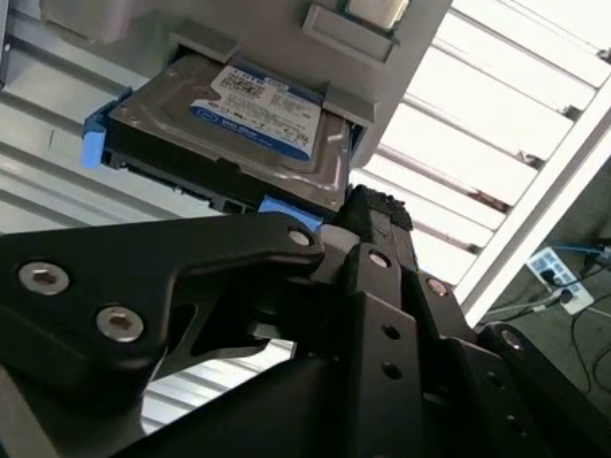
Input: Which is farther out, pixel (574,102) or pixel (155,355)?
Output: Pixel (574,102).
Input: Is pixel (0,310) more remote from the camera than pixel (316,106)?
Output: No.
Input: Find the depth of pixel (313,19). Roughly is fine. Don't use digits.
Output: Three hundred eighteen millimetres.
